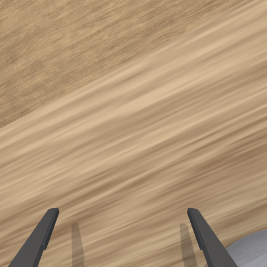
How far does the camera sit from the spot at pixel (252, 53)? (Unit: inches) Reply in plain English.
The z-distance from the camera to the spot at pixel (252, 53) is 4.8 inches.
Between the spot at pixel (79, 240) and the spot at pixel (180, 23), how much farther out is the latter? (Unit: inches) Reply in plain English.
Along the optical axis, the spot at pixel (180, 23) is offset behind the spot at pixel (79, 240) by 31.2 inches.
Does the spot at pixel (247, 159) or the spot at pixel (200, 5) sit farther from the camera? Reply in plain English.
Comparing how far the spot at pixel (247, 159) and the spot at pixel (200, 5) are from the camera, the farther is the spot at pixel (200, 5).
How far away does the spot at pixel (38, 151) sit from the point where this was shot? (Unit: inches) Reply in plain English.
The range from the camera to the spot at pixel (38, 151) is 5.2 inches.
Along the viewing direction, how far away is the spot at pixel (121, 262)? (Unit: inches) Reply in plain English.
Looking through the camera, the spot at pixel (121, 262) is about 6.3 inches away.
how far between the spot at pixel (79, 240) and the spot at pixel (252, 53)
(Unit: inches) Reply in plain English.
Going straight from the spot at pixel (79, 240) to the spot at pixel (252, 53) covers 7.0 inches.
